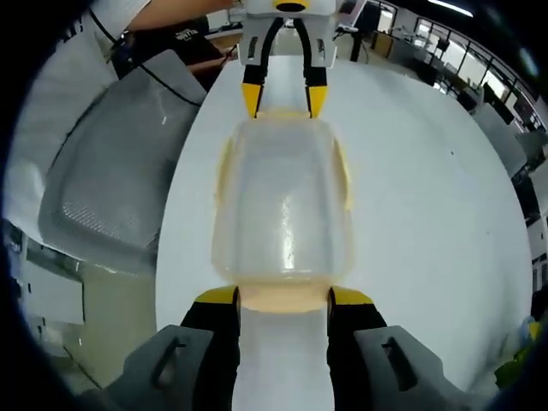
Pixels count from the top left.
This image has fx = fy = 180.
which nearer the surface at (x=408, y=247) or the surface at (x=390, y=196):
The surface at (x=408, y=247).
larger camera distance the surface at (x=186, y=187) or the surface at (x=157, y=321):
The surface at (x=186, y=187).
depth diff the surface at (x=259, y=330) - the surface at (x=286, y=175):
-55 mm.
